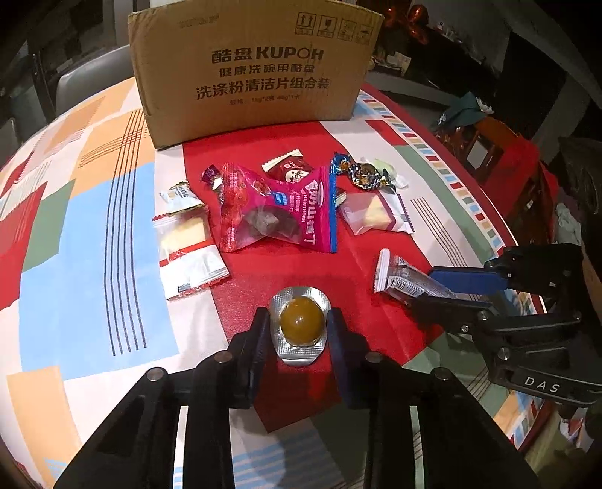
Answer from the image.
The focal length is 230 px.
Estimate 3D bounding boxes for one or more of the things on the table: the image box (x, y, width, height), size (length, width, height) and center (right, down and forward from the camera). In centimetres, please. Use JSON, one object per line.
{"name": "pink snack bag", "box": [218, 163, 118, 89], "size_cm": [7.4, 4.1, 3.7], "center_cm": [-1.4, -2.2, 14.6]}

